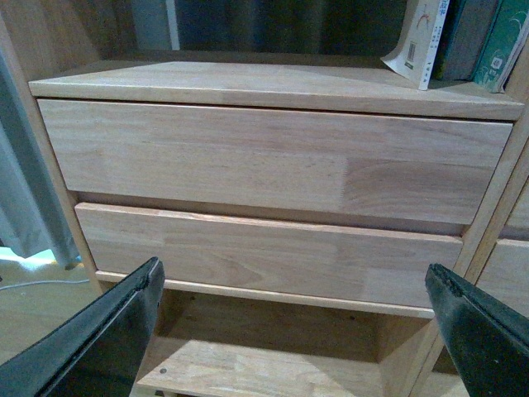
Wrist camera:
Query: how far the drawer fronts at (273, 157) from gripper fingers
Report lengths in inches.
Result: 12.0 in.
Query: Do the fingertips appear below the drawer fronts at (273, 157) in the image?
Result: Yes.
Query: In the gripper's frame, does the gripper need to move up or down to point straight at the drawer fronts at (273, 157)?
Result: Down.
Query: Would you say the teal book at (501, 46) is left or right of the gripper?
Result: Right.
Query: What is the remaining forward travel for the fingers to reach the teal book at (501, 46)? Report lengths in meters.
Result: 0.323 m.
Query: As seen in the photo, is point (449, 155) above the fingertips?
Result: Yes.
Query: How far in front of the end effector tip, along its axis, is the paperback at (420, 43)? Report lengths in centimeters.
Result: 34.7 cm.
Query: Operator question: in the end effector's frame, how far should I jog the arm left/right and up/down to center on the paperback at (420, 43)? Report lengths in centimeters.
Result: Right by 17.4 cm; up by 4.0 cm.
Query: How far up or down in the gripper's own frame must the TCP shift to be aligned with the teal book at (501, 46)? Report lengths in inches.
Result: Up by 1.5 in.
